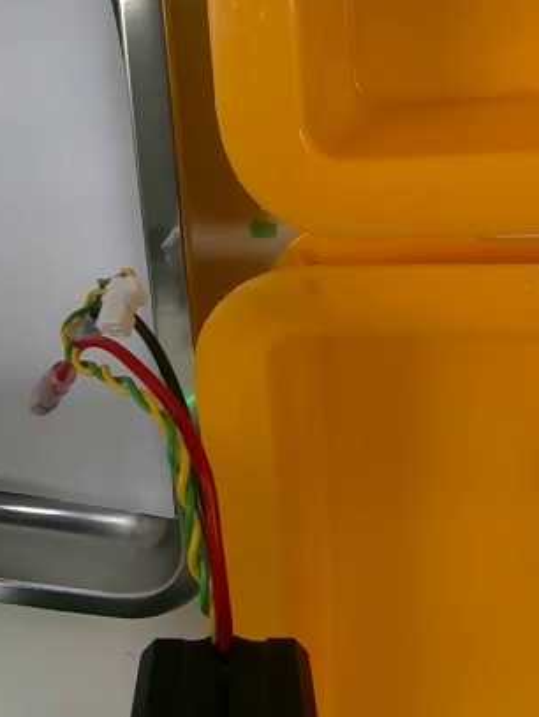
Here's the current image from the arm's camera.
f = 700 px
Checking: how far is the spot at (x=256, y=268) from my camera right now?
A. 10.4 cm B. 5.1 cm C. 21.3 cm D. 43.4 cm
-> C. 21.3 cm
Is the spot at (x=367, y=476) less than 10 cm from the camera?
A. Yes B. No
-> B. No
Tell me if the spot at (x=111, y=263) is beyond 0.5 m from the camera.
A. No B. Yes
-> A. No
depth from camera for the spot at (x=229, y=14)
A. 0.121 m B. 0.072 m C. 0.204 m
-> A. 0.121 m
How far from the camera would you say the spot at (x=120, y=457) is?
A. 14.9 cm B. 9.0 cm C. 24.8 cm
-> C. 24.8 cm
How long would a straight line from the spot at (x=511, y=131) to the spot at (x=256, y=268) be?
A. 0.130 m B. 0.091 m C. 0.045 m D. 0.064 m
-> B. 0.091 m
